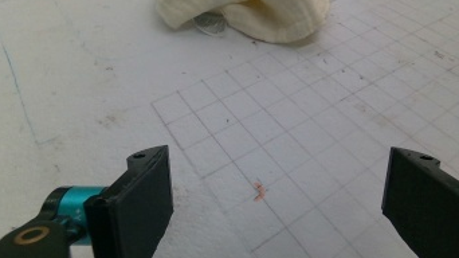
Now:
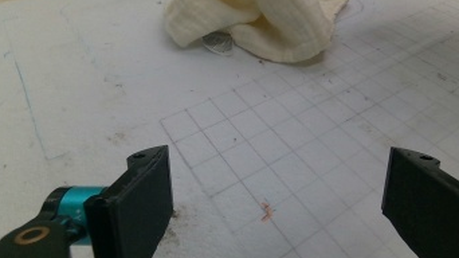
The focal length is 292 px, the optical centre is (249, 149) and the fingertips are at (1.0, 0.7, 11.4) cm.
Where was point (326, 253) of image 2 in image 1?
[319, 231]
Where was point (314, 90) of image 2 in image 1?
[309, 70]
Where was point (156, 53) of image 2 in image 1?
[147, 35]
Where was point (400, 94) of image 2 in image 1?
[396, 73]
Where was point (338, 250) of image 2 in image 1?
[331, 228]
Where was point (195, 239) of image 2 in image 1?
[187, 220]
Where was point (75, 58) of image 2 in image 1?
[65, 42]
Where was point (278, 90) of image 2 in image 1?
[272, 71]
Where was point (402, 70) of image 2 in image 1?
[399, 49]
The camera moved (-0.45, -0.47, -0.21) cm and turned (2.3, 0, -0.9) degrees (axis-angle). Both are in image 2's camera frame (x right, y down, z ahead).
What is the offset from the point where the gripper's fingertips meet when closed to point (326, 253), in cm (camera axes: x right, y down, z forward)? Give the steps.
In image 1: (319, 231)
Lens distortion: small
Corrected for the turn = (319, 231) rotated by (-2.3, 0, 0.9) degrees = (318, 245)
Disparity in x = 318 - 326 = -8 px, too small to triangulate
Estimated depth ≈ 14.1 cm
Right of the camera = (x - centre x) * depth / focal length = (326 - 249) * 14.1 / 292 = 3.7 cm
Down from the camera = (y - centre y) * depth / focal length = (253 - 149) * 14.1 / 292 = 5.0 cm
Offset = (right, down, depth) - fingertips = (3.7, 5.0, 14.1) - (1.0, 0.7, 11.4) = (2.7, 4.3, 2.7) cm
Is that point where the fingertips would close? no
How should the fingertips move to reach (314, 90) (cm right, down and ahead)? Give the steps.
In image 1: (309, 70)
Lens distortion: small
Corrected for the turn = (309, 70) rotated by (-2.3, 0, 0.9) degrees = (310, 83)
Disparity in y = 83 - 90 = -7 px, too small to triangulate
Estimated depth ≈ 22.1 cm
Right of the camera = (x - centre x) * depth / focal length = (314 - 249) * 22.1 / 292 = 4.9 cm
Down from the camera = (y - centre y) * depth / focal length = (90 - 149) * 22.1 / 292 = -4.5 cm
Offset = (right, down, depth) - fingertips = (4.9, -4.5, 22.1) - (1.0, 0.7, 11.4) = (3.9, -5.2, 10.7) cm
Is that point where the fingertips would close? no
